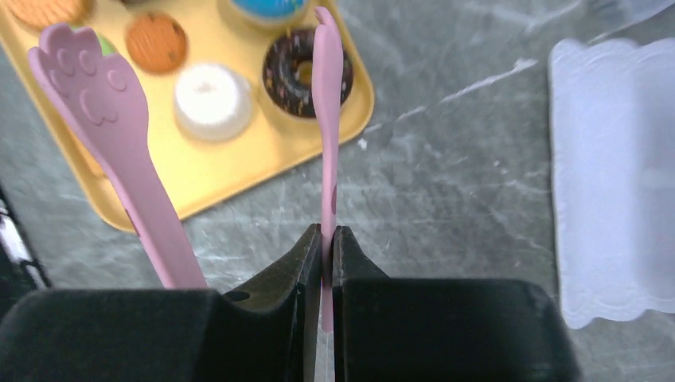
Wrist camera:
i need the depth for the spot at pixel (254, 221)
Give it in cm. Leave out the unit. 27.1
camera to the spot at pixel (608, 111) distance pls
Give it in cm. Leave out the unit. 31.7
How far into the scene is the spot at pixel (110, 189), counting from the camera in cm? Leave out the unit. 25.2
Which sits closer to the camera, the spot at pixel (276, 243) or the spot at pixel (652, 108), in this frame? spot at pixel (276, 243)
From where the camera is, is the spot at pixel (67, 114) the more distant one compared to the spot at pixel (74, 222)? No.
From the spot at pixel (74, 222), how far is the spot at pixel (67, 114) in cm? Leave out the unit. 19.2
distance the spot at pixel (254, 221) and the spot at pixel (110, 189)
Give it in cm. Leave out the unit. 10.6
